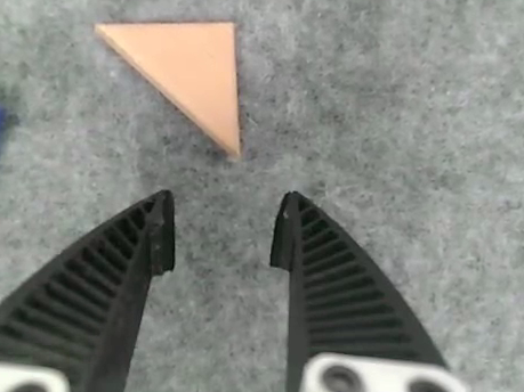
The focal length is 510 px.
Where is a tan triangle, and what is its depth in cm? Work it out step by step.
Location: (187, 75)
Endpoints: (164, 94), (231, 21)
Apparent size = sqrt((231 - 164)^2 + (94 - 21)^2) = 99 px
Actual size: about 2.5 cm
Depth = focal length * actual size / apparent size = 510 * 2.5 / 99 = 12.9 cm
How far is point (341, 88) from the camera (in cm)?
14.3
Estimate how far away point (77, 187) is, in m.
0.131
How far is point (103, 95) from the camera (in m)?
0.133
